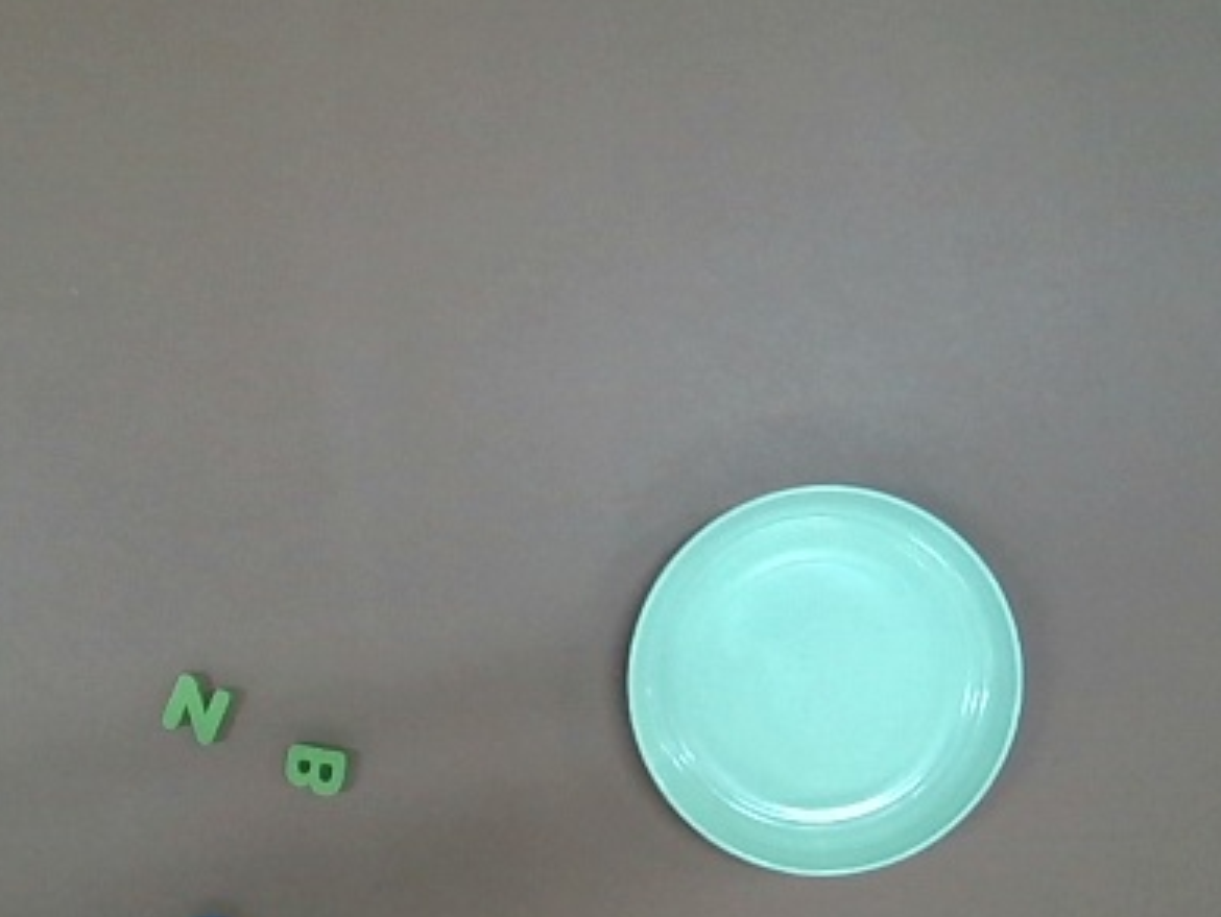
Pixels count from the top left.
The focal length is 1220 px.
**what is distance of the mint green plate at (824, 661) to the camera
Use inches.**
24.8 in

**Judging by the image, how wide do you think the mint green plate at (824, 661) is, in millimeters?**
197 mm

